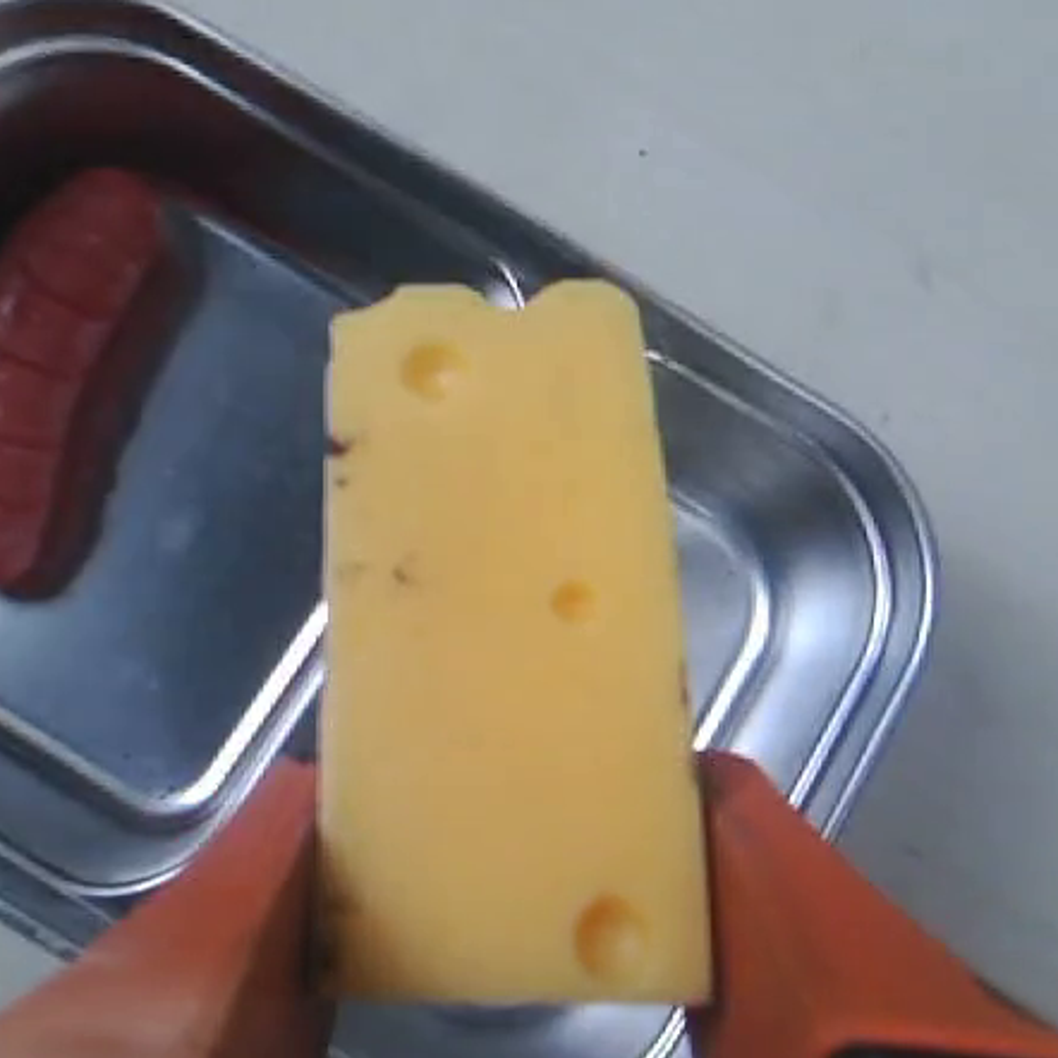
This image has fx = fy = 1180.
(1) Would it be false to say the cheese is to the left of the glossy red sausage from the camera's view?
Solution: Yes
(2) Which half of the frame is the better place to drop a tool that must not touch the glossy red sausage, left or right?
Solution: Right
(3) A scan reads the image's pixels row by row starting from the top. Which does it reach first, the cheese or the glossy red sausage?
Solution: The glossy red sausage
